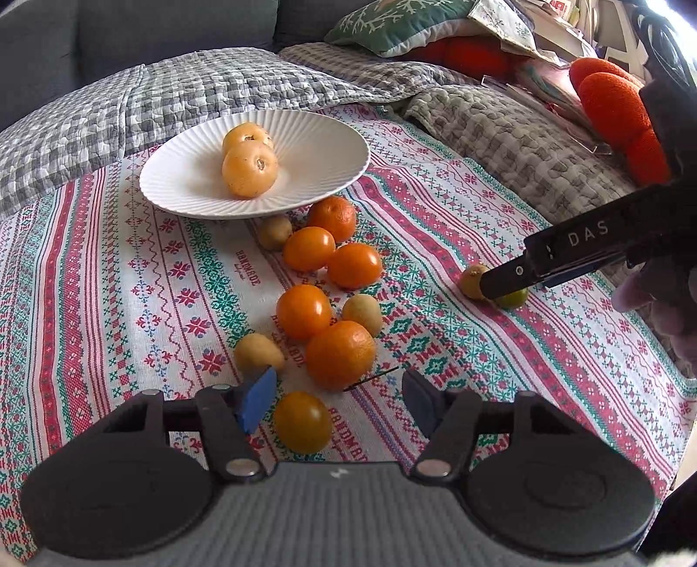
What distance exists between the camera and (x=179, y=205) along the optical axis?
0.730ft

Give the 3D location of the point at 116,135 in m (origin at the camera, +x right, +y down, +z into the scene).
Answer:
(-0.285, -0.208, 0.304)

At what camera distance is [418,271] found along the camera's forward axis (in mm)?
237

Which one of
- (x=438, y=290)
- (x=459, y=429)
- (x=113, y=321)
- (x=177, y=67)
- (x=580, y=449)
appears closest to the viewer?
(x=580, y=449)

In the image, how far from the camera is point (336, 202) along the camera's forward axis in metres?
0.240

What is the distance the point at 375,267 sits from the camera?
0.709 ft

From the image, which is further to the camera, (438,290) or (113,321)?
(438,290)

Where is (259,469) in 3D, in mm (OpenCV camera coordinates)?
(-17, 36, 60)

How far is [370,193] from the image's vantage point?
0.298 m

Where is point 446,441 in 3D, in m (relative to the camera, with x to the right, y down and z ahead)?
(0.026, 0.035, 0.070)

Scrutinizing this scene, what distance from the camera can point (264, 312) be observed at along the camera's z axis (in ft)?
0.683

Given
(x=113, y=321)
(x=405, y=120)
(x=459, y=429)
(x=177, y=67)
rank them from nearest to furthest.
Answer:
(x=459, y=429) → (x=113, y=321) → (x=405, y=120) → (x=177, y=67)

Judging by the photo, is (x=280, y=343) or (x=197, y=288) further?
(x=197, y=288)

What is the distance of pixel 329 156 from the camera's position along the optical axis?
0.296m

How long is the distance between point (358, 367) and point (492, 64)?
26.68 inches

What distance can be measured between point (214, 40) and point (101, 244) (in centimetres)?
73.9

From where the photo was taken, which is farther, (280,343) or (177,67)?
(177,67)

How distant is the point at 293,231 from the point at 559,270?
0.194 meters

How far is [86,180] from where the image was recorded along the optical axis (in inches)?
11.69

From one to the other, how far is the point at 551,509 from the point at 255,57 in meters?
0.801

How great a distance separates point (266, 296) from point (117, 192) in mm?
228

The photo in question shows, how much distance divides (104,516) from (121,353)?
0.544ft

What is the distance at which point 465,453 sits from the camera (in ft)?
0.213
